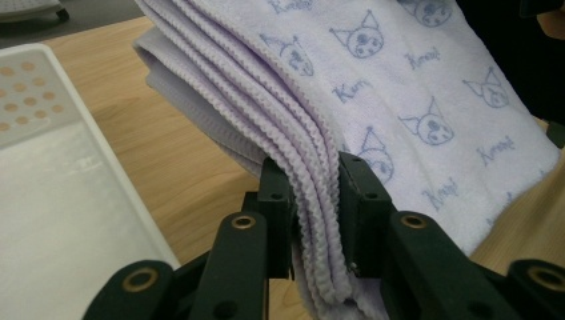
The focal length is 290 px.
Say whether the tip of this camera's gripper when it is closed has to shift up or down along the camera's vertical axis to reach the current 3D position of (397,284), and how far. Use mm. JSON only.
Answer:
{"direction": "down", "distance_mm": 23}

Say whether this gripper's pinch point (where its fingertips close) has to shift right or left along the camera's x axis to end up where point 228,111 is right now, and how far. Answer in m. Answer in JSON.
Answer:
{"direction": "left", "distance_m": 0.026}

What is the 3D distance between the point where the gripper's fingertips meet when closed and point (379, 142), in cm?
3.2

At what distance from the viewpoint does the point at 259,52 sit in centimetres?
9.4

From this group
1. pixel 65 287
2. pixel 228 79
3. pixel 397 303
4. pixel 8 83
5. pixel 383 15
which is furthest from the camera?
pixel 8 83

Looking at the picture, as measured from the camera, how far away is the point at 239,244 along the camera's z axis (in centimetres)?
6.2

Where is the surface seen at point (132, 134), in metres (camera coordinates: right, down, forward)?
(-0.158, -0.028, 0.303)

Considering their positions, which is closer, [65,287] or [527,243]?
[65,287]

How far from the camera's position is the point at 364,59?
0.143 m

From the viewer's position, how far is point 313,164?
8.9 cm

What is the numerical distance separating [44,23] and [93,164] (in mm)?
1762

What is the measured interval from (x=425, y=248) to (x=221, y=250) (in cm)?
4.3

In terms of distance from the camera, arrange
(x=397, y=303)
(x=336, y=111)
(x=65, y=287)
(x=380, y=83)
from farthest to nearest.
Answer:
1. (x=65, y=287)
2. (x=380, y=83)
3. (x=336, y=111)
4. (x=397, y=303)

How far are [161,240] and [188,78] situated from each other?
102 mm

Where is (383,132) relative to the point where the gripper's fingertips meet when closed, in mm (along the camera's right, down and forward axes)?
(31, -19, 4)

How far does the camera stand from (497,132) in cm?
14.9

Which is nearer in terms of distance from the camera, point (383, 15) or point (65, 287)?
point (383, 15)

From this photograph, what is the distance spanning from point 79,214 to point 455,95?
0.289 meters

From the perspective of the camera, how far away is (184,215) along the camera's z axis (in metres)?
0.250

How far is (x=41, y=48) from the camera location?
0.248m

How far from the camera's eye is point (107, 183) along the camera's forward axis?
26.1 centimetres

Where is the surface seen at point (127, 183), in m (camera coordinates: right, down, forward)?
(-0.092, 0.014, 0.171)

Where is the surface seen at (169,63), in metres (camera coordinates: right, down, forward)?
(-0.037, -0.032, 0.094)

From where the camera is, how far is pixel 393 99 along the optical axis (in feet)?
0.444

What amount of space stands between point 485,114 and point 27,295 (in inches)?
12.43

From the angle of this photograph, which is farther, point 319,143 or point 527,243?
point 527,243

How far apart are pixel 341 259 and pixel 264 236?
3.2 cm
